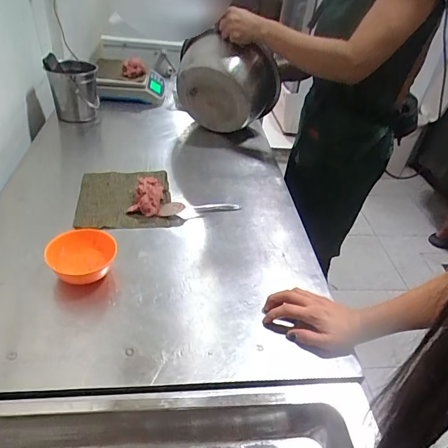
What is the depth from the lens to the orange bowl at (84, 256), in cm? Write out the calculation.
Edges: (43, 253), (117, 253)
Real span parallel to the image plane ~ 11.9 cm
Span in the image = 117 - 43 = 74 px
Focal length ~ 390 px
Depth = focal length * real span / span in the image = 390 * 11.9 / 74 = 62.7 cm
